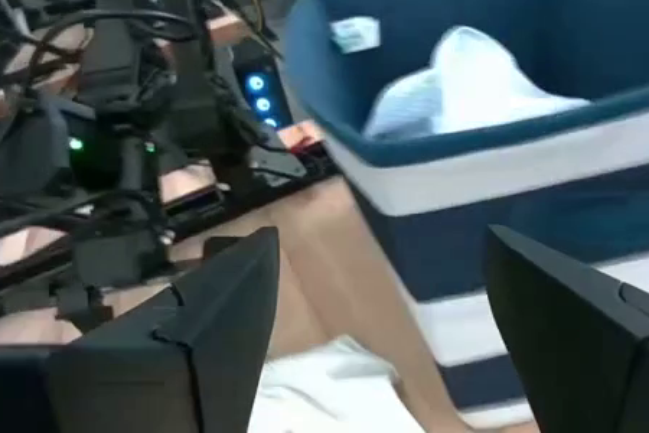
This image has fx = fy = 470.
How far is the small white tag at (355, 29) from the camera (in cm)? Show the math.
Physical span ≈ 3.6 cm
Endpoints: (353, 16), (359, 50)
Span in the image = √((359 − 353)² + (50 − 16)²) = 35 px
Depth = focal length × physical span / span in the image = 470 × 3.6 / 35 = 48.3 cm
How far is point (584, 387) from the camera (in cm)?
6.8
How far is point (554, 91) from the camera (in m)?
0.526
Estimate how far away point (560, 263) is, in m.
0.081
